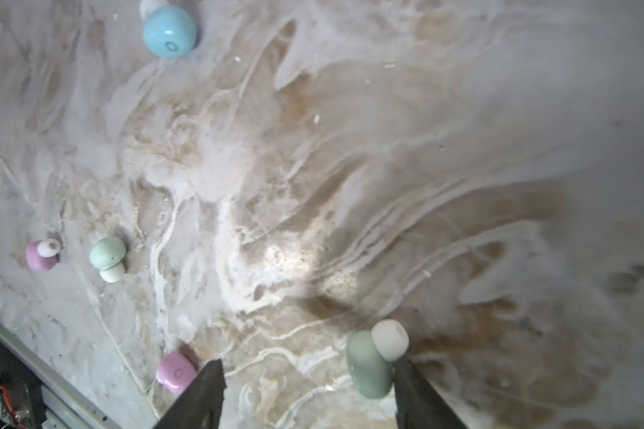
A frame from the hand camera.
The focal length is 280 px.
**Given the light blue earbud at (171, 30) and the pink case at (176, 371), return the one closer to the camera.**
The light blue earbud is closer.

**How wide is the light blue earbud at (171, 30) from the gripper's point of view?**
20 mm, roughly.

